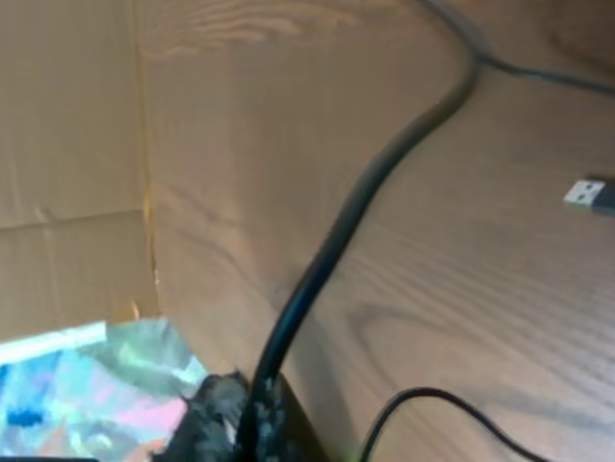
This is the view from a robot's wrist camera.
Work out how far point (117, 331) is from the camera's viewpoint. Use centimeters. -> about 92.9 cm
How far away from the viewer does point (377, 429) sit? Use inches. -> about 15.8 in
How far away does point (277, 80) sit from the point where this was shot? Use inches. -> about 17.5 in
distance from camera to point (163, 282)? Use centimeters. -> about 88.8 cm
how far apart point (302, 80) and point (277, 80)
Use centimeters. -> about 4.2 cm
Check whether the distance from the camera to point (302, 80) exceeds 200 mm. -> yes
